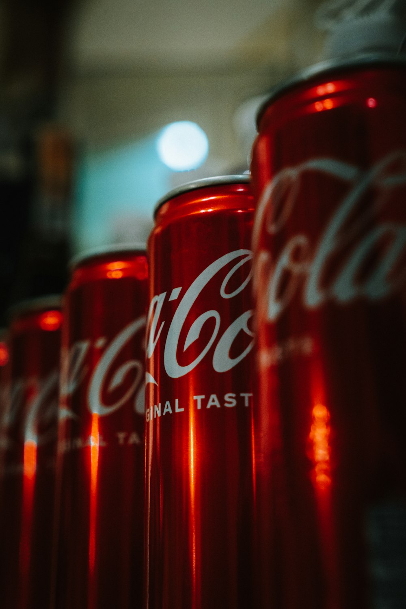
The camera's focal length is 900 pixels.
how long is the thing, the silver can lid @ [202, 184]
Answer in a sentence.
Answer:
The object referred to as the silver can lid @ [202, 184] is roughly 49 mm long.
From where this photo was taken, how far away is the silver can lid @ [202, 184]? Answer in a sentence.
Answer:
From where the picture was taken, the silver can lid @ [202, 184] is about 445 mm away.
